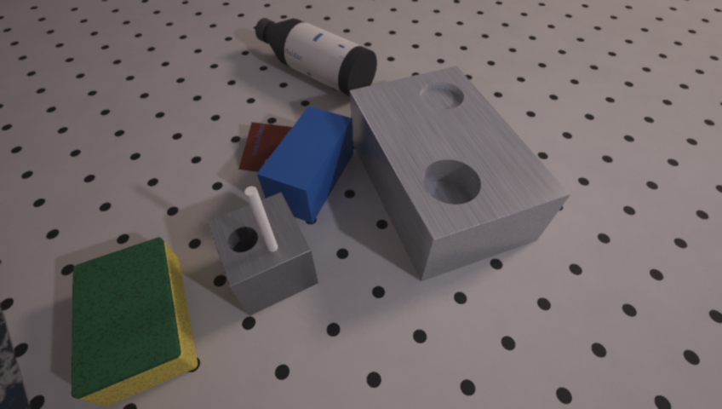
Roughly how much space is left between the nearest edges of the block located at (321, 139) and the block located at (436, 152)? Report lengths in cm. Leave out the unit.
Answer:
0.4
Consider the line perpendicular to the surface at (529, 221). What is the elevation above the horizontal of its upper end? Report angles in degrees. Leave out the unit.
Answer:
0
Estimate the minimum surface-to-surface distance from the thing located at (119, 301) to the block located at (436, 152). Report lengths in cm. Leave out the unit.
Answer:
18.9
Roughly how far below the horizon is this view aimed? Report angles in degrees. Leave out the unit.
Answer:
54
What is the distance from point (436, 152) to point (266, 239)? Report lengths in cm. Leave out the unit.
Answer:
15.8
